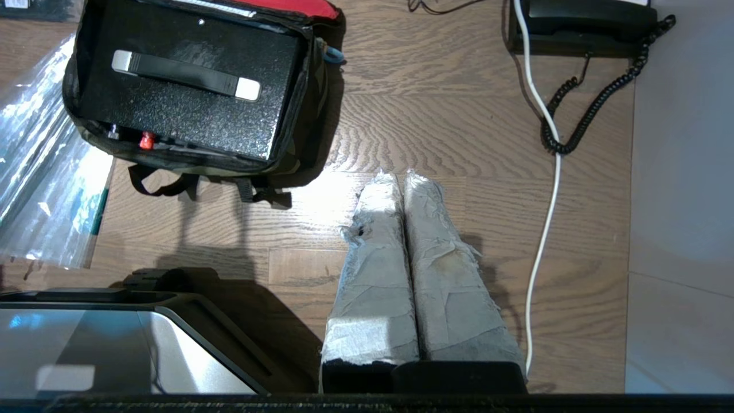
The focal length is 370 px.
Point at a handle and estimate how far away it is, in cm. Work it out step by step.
Location: (133, 63)
Edges: (112, 58), (259, 90)
Size in the image = √((259 - 112)² + (90 - 58)²) = 150 px
Real size ≈ 19.8 cm
Depth = focal length × real size / size in the image = 370 × 19.8 / 150 = 48.8 cm
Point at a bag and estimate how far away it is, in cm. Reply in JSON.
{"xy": [172, 118], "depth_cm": 48.6}
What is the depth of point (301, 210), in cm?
63.6
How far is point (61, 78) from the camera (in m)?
0.60
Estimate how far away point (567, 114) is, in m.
0.62
